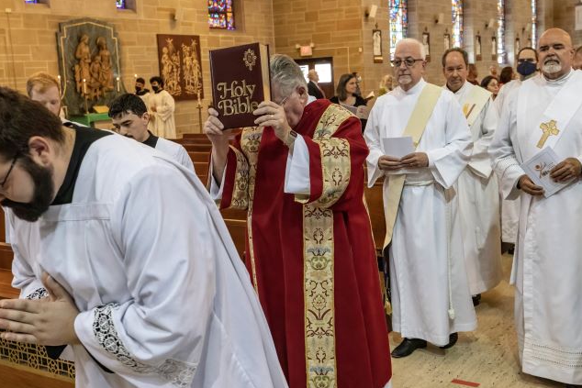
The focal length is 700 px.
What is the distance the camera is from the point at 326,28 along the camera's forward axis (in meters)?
14.7

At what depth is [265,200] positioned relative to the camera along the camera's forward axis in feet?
9.59

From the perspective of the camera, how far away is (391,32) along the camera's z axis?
16.1 metres

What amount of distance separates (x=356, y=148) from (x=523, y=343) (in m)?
1.84

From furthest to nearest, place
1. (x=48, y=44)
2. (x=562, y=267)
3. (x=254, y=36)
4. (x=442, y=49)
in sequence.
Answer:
1. (x=442, y=49)
2. (x=254, y=36)
3. (x=48, y=44)
4. (x=562, y=267)

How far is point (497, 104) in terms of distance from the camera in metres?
6.05

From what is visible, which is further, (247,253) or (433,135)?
(433,135)

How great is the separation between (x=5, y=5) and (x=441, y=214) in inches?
321

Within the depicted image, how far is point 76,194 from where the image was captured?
5.39 ft

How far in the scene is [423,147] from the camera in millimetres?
4324

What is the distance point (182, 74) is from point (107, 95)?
5.91 ft

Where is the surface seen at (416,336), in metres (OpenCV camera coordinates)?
(0.77, 0.88, 4.33)

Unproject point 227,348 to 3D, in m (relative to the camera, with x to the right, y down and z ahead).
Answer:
(-0.17, 0.40, 1.84)

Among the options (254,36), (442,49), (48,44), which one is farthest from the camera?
(442,49)

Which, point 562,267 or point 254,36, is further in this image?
point 254,36

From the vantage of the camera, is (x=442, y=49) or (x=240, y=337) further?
(x=442, y=49)

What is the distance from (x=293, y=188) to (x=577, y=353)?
2070mm

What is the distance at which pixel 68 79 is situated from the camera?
11.0m

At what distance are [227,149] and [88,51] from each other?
901 centimetres

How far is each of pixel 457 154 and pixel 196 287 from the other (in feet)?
9.54

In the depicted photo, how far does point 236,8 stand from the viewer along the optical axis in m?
14.4

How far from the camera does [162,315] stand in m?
1.57

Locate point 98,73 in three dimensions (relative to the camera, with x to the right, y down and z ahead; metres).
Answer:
(-3.10, -1.94, 11.39)
